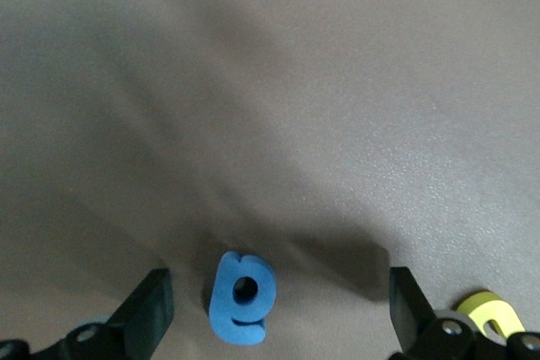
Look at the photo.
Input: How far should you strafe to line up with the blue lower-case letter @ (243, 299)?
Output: left by 0.014 m
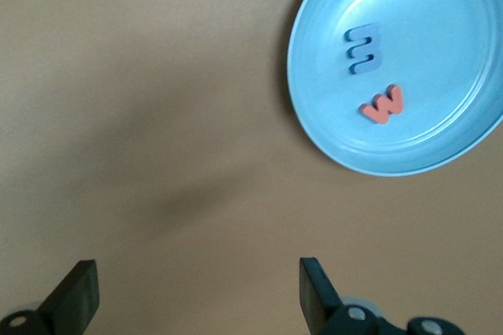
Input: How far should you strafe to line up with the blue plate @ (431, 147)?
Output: right by 0.194 m
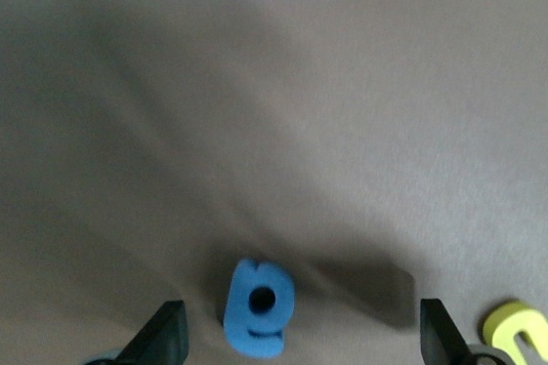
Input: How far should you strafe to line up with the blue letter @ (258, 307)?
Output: left by 0.016 m
